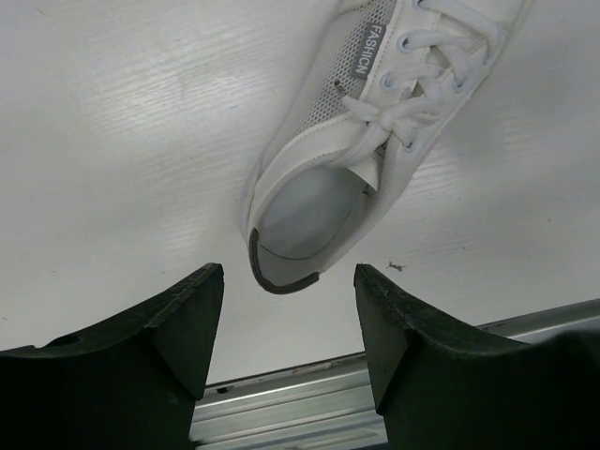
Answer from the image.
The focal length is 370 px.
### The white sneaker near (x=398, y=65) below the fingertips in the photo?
No.

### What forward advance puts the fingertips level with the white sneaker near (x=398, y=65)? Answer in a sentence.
The approach depth from the fingertips to the white sneaker is about 8.0 centimeters.

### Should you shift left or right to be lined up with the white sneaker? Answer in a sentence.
In the photo, the white sneaker is found to the right of the gripper.

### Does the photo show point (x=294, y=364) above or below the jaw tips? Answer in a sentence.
In the photo, point (x=294, y=364) is below the jaw tips.

